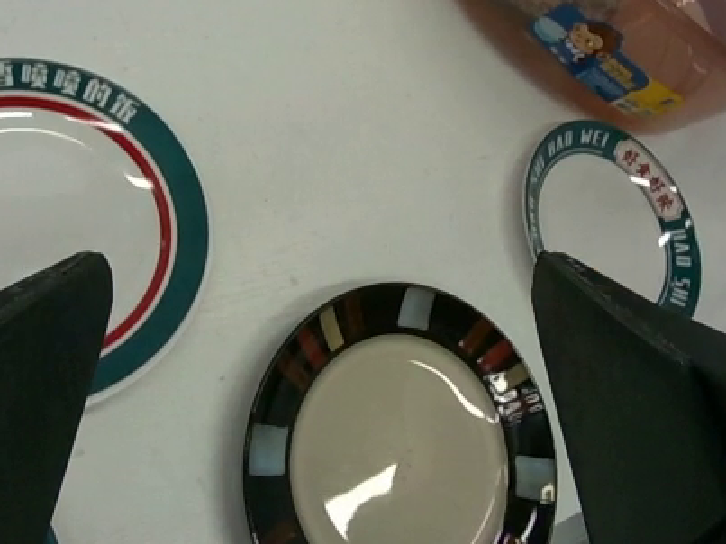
Is the black-rimmed plate at (400, 481) still farther away than 1.2 inches along the line the tool tip is pointing? Yes or no?
yes
how far from the teal-and-red plate at (0, 166) are the gripper tips right now
Tell me briefly.
Estimated at 12.0 inches.
For the black-rimmed plate at (400, 481), what's the left/right correction for the gripper? Tell me briefly.
Looks like 1.5 inches right.
